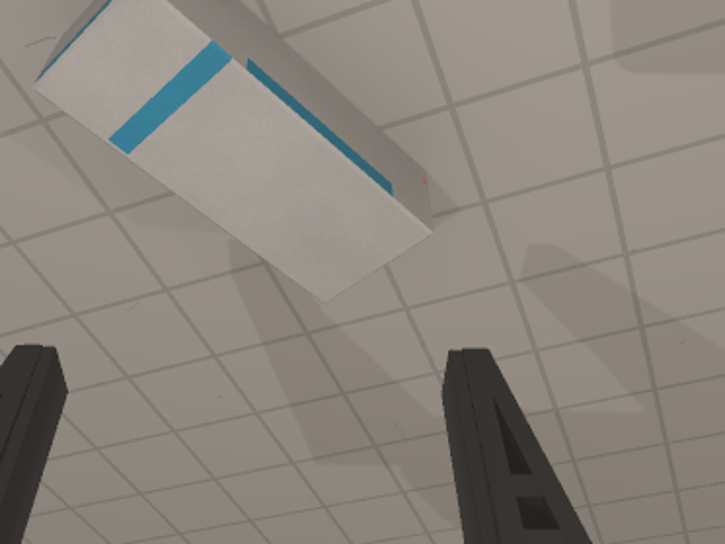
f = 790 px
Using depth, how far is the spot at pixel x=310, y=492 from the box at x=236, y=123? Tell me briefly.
Just about 18.9 cm.
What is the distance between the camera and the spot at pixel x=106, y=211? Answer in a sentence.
I'd estimate 21.3 cm.
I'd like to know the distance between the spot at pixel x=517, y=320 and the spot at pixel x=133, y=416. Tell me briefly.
About 13.6 cm, straight-line.
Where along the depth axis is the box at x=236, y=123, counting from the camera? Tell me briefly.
Maybe 16.3 cm.
